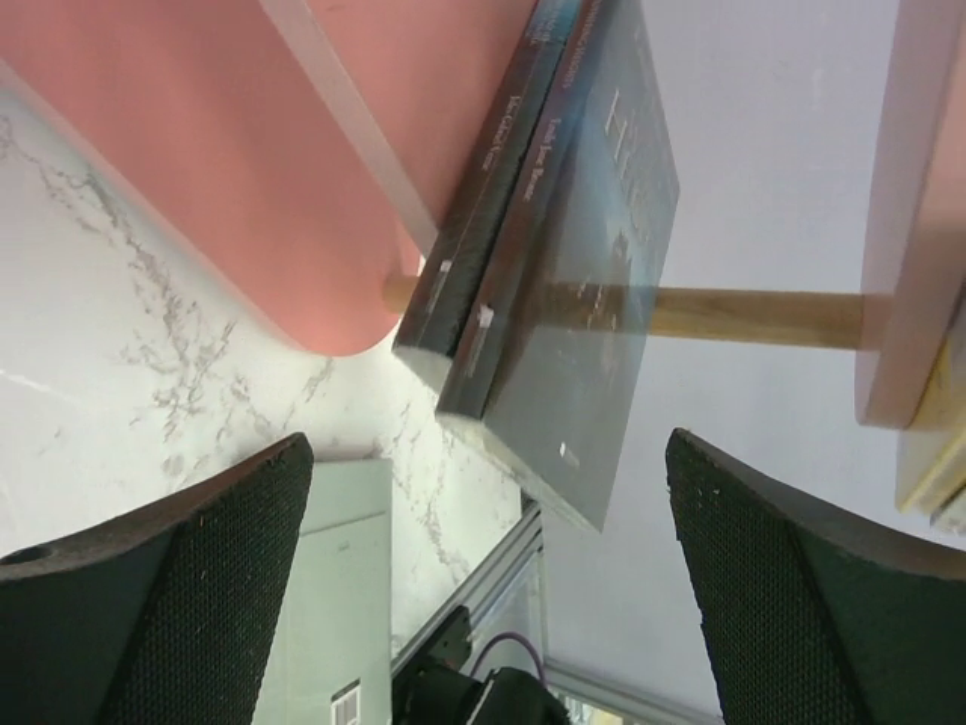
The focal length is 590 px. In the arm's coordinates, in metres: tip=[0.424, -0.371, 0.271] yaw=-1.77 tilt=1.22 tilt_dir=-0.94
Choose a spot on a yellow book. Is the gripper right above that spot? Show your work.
Yellow book: at (930, 476)
Going straight down, the gripper lands at: (9, 379)
Error right in the image ≈ 0.120 m
Error up in the image ≈ -0.027 m
Image right, in the arm's axes = (cos(yaw), sin(yaw)) = (cos(-1.77), sin(-1.77)) = (-0.198, -0.980)
Image up, in the arm's axes = (-sin(yaw), cos(yaw)) = (0.980, -0.198)
Move = error right × image right + error up × image up = 0.120 × (-0.198, -0.980) + (-0.027) × (0.980, -0.198) = (-0.050, -0.112) m
Goal = tip + move = (0.424, -0.371) + (-0.050, -0.112) = (0.374, -0.483) m
Length of the move = √((-0.050)² + (-0.112)²) = 0.123 m
Lined up (within 0.02 m)? 0.123 ≥ 0.02, so no
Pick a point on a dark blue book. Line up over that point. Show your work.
Dark blue book: at (441, 302)
Going straight down, the gripper lands at: (9, 379)
Error right in the image ≈ 0.043 m
Error up in the image ≈ 0.033 m
Image right, in the arm's axes = (cos(yaw), sin(yaw)) = (cos(-1.77), sin(-1.77)) = (-0.198, -0.980)
Image up, in the arm's axes = (-sin(yaw), cos(yaw)) = (0.980, -0.198)
Move = error right × image right + error up × image up = 0.043 × (-0.198, -0.980) + 0.033 × (0.980, -0.198) = (0.024, -0.049) m
Goal = tip + move = (0.424, -0.371) + (0.024, -0.049) = (0.448, -0.420) m
Length of the move = √(0.024² + (-0.049)²) = 0.055 m
Already lined up (within 0.02 m)? 0.055 ≥ 0.02, so no
